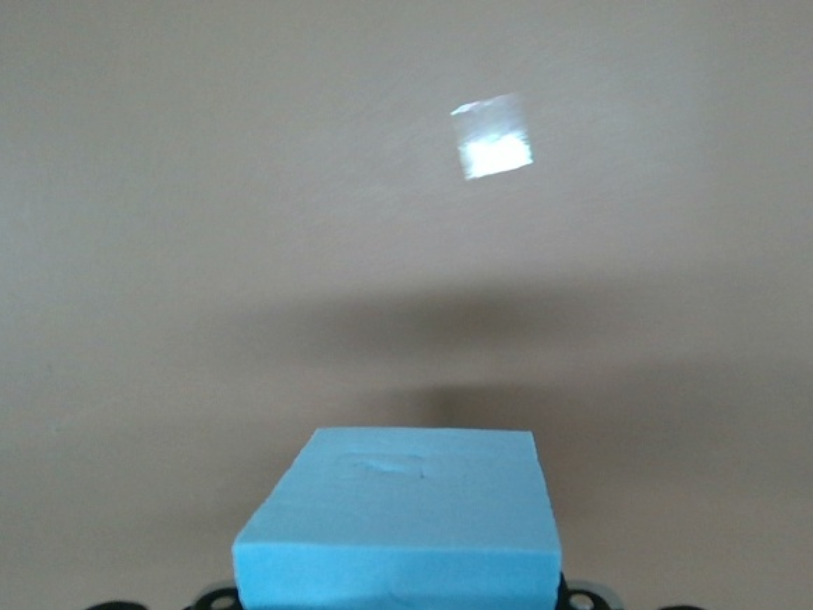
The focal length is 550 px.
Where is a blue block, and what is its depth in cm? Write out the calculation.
Location: (400, 553)
Edge pixels: (233, 550), (559, 550)
Size in the image = 559 − 233 = 326 px
True size ≈ 6.4 cm
Depth = focal length × true size ÷ size in the image = 550 × 6.4 ÷ 326 = 10.8 cm
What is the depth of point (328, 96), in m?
0.223
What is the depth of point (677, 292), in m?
0.235
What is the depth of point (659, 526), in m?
0.259
